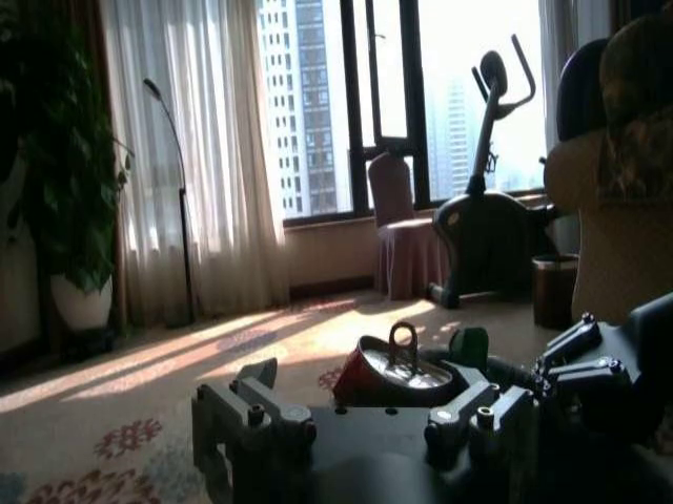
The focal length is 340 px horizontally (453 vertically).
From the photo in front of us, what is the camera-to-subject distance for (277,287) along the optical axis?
2.906 metres

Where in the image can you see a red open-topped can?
(392,369)

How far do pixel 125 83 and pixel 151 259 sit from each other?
1.057 meters

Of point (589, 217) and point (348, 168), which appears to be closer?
point (589, 217)

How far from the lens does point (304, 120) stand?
300.6 centimetres

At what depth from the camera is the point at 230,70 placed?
2767mm

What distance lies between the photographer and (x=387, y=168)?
2.878 metres

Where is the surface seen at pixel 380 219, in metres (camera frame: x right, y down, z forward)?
(0.333, -0.224, 2.883)

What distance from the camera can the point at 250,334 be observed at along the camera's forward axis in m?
2.226

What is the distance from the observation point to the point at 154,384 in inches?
64.33

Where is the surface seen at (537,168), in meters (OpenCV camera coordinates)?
(1.887, -0.623, 3.256)

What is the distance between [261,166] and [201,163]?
0.484 m

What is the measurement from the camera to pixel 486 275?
2323 millimetres

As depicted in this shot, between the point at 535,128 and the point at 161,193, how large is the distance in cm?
338.8

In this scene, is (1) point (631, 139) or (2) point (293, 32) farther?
(2) point (293, 32)

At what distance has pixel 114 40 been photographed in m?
2.654

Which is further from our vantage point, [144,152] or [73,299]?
[144,152]

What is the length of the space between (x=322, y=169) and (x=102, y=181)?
1.633 metres
